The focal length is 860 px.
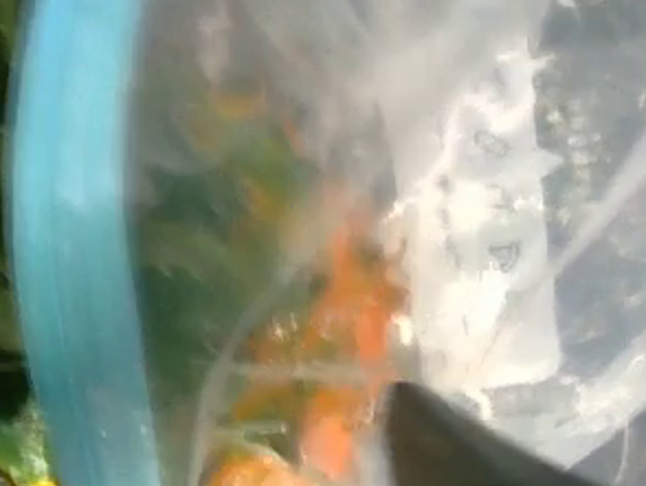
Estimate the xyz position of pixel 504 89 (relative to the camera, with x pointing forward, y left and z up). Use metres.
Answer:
(0.245, -0.048, 0.041)

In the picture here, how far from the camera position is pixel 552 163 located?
251 mm

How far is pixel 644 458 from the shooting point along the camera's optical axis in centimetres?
28.0

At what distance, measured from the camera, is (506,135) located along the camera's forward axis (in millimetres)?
249

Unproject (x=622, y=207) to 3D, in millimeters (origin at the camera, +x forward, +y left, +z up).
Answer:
(254, -82, 9)

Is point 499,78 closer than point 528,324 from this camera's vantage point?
Yes

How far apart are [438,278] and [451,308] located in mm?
11

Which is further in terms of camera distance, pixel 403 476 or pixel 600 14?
pixel 600 14

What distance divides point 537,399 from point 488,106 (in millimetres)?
93

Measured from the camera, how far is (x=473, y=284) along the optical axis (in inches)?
10.45

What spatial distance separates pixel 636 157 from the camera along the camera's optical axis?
0.815 feet

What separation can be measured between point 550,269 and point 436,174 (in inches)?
1.72

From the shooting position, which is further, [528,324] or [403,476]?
[528,324]

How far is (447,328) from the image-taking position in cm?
27.1

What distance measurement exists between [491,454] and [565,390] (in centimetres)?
17.3

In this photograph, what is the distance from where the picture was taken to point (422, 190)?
257mm

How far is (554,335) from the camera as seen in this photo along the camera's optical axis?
0.881 feet

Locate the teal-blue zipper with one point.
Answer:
[80, 302]
